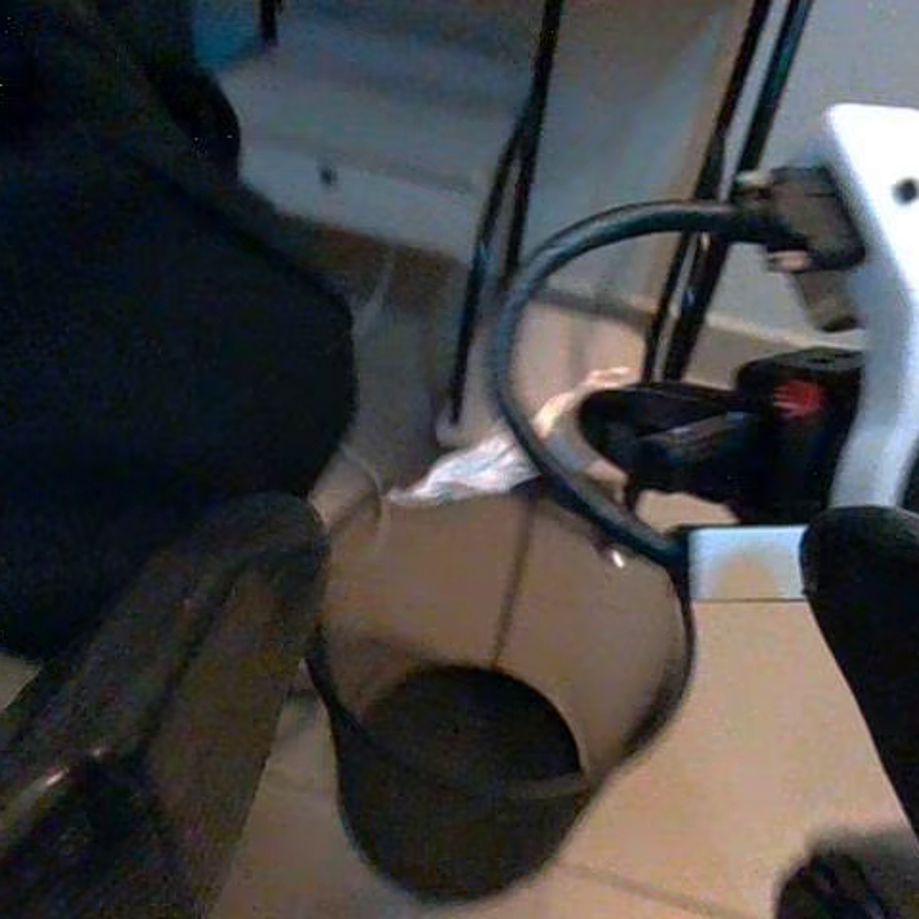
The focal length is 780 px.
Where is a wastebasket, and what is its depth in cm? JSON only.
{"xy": [500, 655], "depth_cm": 73.3}
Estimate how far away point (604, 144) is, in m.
0.917
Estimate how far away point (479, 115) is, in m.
0.832
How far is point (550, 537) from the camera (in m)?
0.617
